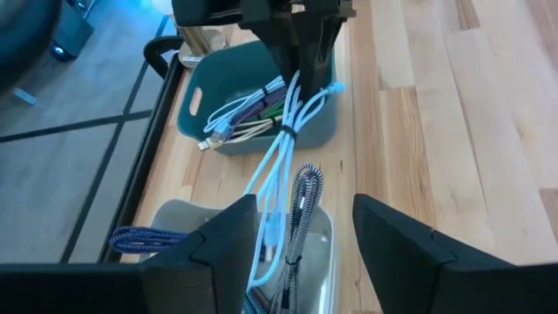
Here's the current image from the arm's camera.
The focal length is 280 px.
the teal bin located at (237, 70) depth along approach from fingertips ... 13.9 in
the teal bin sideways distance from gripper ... left 3.0 in
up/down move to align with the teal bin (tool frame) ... up 1.5 in
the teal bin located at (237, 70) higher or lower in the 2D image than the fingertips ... higher
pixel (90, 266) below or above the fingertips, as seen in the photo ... below
